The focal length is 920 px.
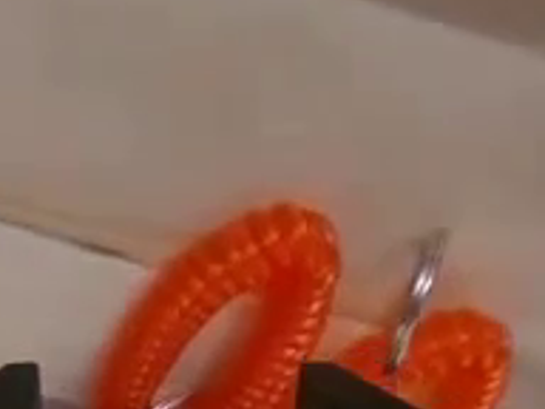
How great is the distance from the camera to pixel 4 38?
130mm

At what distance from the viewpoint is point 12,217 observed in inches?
5.81

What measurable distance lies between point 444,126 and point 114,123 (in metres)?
0.05

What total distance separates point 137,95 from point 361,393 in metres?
0.06

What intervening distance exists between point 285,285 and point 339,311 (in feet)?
0.05

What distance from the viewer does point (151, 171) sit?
0.476 ft

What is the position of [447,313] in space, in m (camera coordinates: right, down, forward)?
(0.028, 0.019, 0.165)

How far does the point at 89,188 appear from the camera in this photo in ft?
0.48

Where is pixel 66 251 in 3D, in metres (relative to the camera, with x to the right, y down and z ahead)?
(-0.035, 0.008, 0.152)

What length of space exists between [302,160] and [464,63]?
2.7 cm

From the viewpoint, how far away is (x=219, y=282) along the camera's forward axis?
0.504 ft

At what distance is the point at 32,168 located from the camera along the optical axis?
0.14 metres

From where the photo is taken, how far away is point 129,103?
13.8 centimetres

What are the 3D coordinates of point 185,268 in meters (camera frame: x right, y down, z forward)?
(-0.015, 0.011, 0.154)

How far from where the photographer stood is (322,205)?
151 millimetres

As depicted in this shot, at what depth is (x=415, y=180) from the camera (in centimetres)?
15.1
